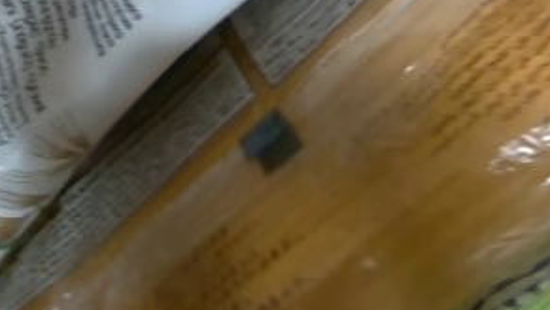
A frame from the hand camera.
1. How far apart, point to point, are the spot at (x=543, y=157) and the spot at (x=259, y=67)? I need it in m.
approx. 0.045 m
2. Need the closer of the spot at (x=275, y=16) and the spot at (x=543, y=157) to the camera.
the spot at (x=543, y=157)
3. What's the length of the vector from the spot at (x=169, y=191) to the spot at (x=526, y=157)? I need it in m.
approx. 0.055 m
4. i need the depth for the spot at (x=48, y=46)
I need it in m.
approx. 0.109 m
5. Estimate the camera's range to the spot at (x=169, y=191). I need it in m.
approx. 0.104 m
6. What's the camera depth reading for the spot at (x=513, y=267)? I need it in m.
approx. 0.088 m
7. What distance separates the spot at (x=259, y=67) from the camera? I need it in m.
approx. 0.104 m
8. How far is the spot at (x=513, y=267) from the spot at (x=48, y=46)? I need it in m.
approx. 0.085 m
